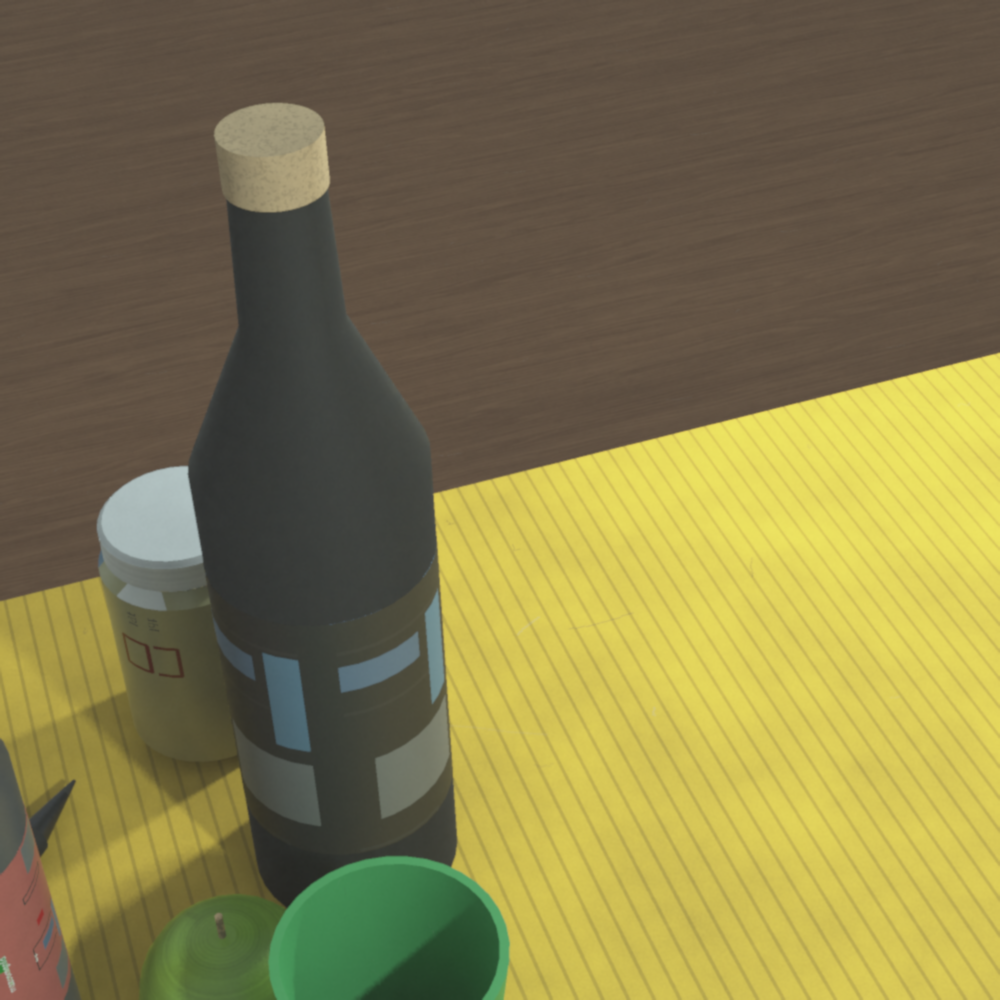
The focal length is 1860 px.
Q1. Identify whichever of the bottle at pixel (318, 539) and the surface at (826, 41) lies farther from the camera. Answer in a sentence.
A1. It's the surface at (826, 41).

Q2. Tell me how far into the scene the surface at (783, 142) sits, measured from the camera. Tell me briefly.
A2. Looks like 2.39 m.

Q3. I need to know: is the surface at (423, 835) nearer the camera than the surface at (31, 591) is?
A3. Yes.

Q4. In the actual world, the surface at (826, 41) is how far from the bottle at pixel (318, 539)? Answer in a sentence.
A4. My estimate is 2.21 m.

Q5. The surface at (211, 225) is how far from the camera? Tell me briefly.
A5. Approximately 2.28 m.

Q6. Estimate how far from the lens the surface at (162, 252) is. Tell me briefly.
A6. 2.23 m.

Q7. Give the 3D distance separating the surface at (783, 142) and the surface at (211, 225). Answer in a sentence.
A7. It comes to 0.74 m.

